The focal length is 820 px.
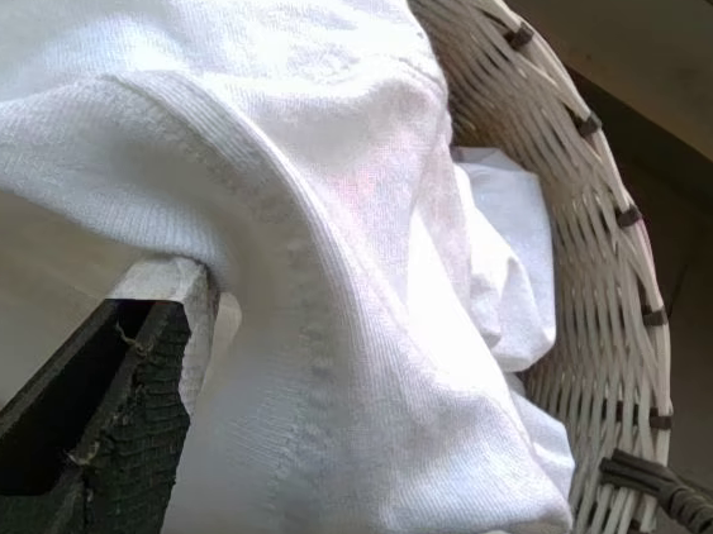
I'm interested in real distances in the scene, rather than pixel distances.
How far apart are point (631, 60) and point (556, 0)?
74 mm

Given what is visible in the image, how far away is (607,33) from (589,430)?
0.34 metres

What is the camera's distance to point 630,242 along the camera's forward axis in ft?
1.02

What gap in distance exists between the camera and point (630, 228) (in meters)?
0.31

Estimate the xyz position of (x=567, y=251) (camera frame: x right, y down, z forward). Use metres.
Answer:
(0.088, -0.007, 0.338)

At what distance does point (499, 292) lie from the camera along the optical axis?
267mm

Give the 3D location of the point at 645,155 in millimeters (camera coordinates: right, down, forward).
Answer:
(250, -98, 693)

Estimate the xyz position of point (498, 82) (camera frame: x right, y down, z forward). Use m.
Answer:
(0.055, -0.071, 0.315)

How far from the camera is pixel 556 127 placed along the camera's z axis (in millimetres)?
316

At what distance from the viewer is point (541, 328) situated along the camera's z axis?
0.29m

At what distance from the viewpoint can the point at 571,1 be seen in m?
0.56

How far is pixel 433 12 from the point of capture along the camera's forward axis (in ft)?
1.01

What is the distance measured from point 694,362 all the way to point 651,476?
478 millimetres

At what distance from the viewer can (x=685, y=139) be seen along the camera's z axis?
2.124 feet

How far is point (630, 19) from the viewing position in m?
0.55
